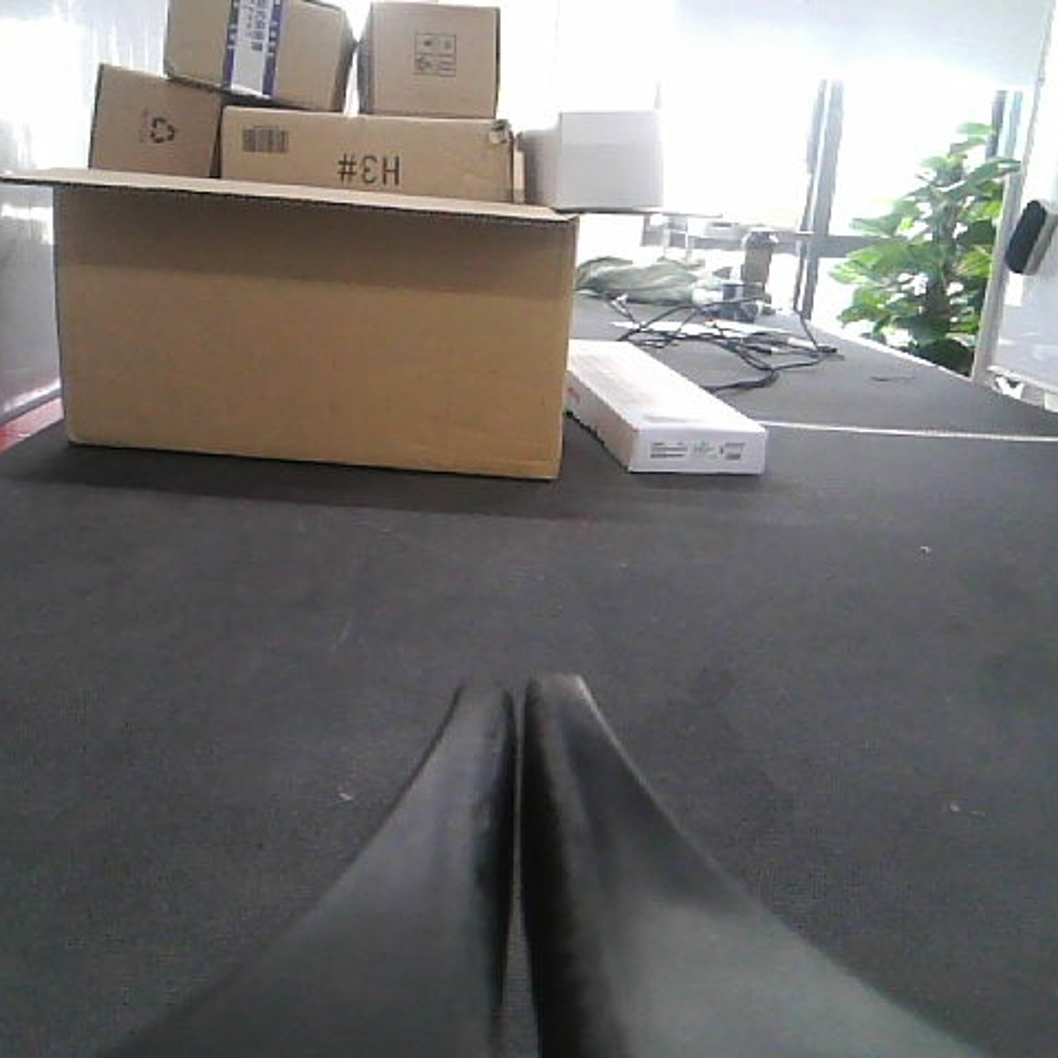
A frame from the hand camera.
Prompt: How long do you think the large cardboard box seen at (276, 320) is? (Unit: centimeters)
Response: 44 cm

Prompt: How much is the width of the white box seen at (600, 155)? (Unit: centimeters)
Response: 8 cm

